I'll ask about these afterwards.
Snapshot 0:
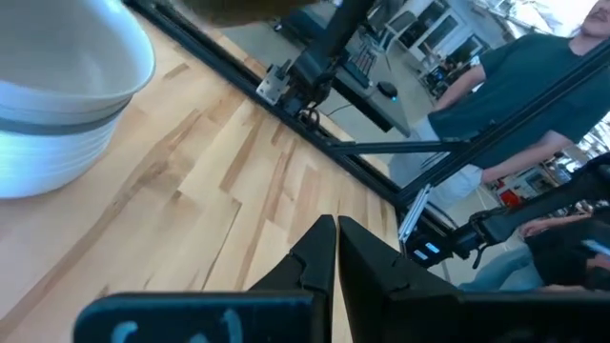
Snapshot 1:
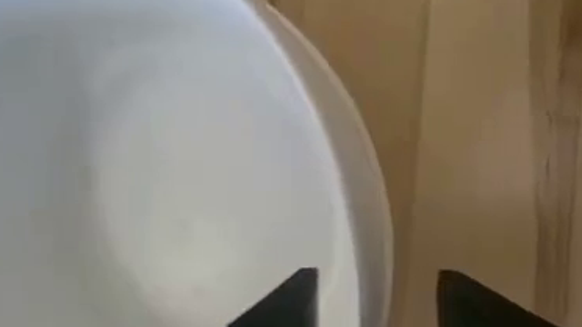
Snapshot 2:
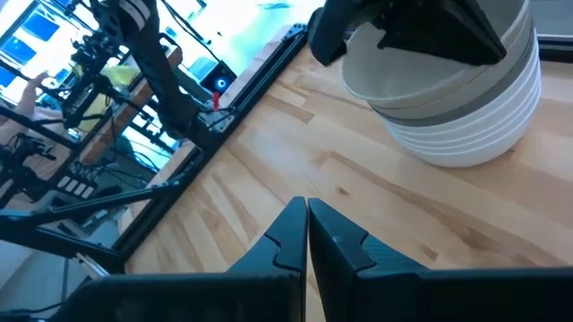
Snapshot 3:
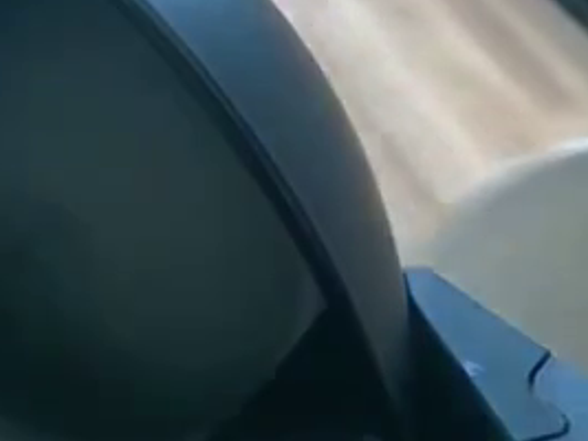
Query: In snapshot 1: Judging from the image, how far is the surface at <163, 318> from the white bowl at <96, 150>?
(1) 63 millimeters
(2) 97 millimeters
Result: (1) 63 millimeters
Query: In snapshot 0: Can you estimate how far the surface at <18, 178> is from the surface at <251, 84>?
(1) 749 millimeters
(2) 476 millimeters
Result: (2) 476 millimeters
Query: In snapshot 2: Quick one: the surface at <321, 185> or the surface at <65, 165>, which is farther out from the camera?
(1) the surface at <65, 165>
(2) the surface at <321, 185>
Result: (1) the surface at <65, 165>
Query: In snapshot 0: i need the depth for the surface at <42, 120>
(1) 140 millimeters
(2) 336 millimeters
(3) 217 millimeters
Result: (3) 217 millimeters
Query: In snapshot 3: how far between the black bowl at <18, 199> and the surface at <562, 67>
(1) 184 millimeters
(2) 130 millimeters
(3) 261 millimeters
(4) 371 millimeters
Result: (4) 371 millimeters
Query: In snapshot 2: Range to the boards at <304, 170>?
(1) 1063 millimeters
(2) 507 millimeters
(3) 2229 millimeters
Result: (2) 507 millimeters
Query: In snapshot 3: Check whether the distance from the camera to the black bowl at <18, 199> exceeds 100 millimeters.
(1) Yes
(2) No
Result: (1) Yes
